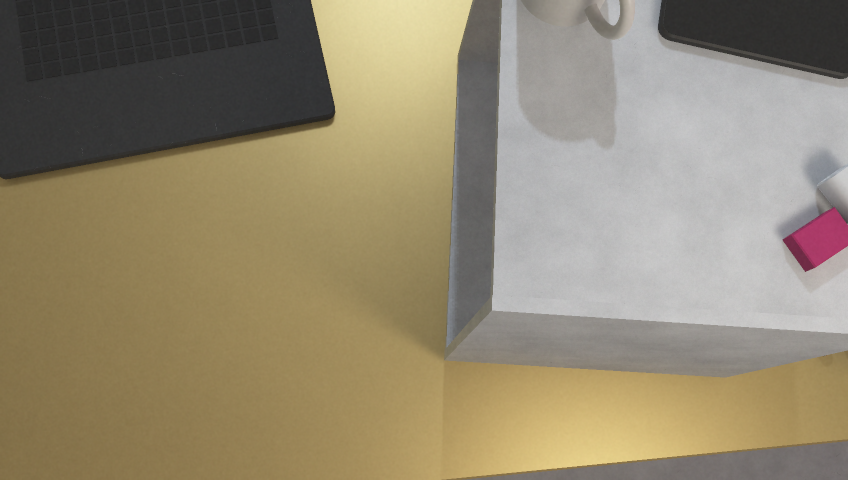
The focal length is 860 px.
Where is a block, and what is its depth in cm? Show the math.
Pixel: (818, 239)
Endpoints: (808, 223), (830, 256)
Size in the image = √((830 - 808)² + (256 - 223)²) = 40 px
Actual size ≈ 2.7 cm
Distance from the camera = focal length × actual size / size in the image = 860 × 2.7 / 40 = 58.0 cm
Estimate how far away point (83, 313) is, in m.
0.85
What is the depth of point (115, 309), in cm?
85.8
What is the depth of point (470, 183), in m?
0.91
